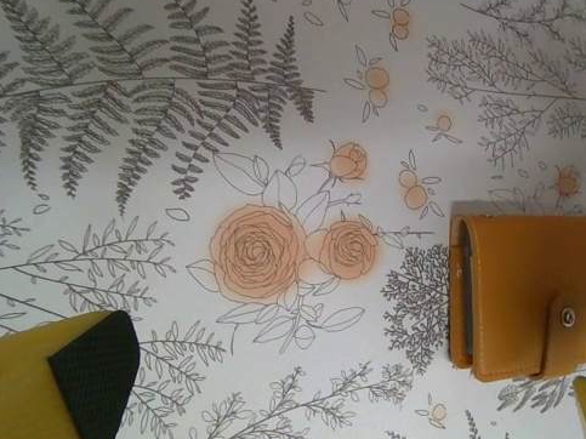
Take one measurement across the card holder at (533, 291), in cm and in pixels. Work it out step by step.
Real span: about 8.0 cm
Edges: (538, 216), (538, 378)
Span in pixels = 378 - 216 = 162 px
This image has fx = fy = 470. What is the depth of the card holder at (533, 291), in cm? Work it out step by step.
Distance = focal length * real span / span in pixels = 470 * 8.0 / 162 = 23.2 cm
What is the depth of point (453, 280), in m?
0.232
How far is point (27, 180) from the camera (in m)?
0.167
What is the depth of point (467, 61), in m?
0.256
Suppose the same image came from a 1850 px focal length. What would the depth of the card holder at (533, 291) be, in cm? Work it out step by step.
Distance = focal length * real span / span in pixels = 1850 * 8.0 / 162 = 91.4 cm
